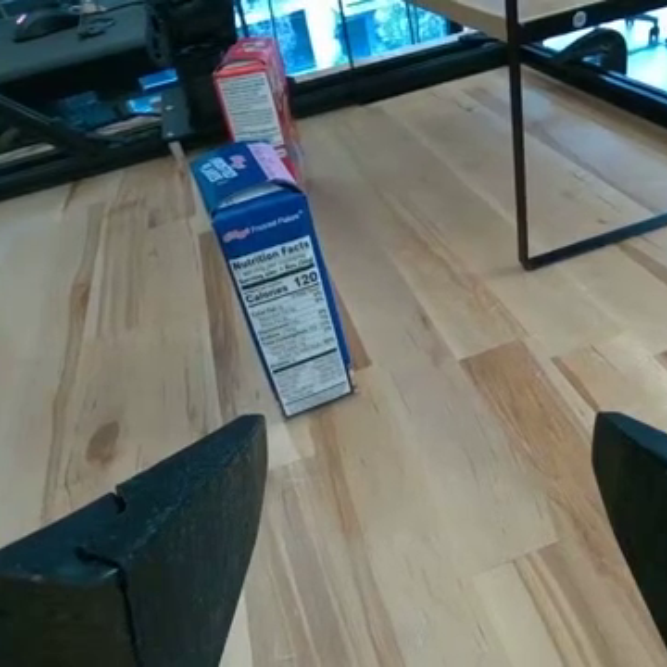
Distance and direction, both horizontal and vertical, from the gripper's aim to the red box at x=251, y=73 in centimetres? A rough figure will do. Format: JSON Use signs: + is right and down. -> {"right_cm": -11, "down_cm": -8}
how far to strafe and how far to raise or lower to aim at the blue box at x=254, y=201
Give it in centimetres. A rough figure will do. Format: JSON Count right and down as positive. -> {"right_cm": -6, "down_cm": -2}
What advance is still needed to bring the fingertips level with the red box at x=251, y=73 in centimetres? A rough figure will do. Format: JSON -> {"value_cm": 38}
